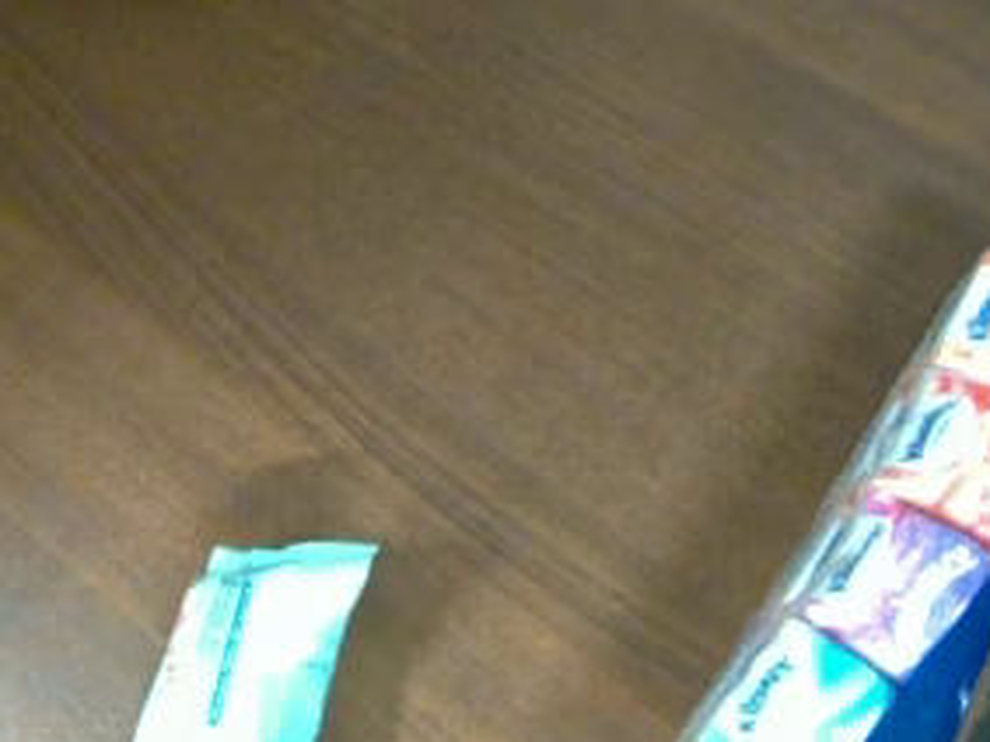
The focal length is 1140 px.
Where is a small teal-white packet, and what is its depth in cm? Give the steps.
Position in the image: (246, 719)
Opposite edges: (151, 683), (319, 731)
Apparent span = √((319 − 151)² + (731 − 683)²) = 175 px
Physical span ≈ 6.1 cm
Distance from the camera = focal length × physical span / apparent span = 1140 × 6.1 / 175 = 39.7 cm
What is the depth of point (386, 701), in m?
0.427
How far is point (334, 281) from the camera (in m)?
0.499
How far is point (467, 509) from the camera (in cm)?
45.4
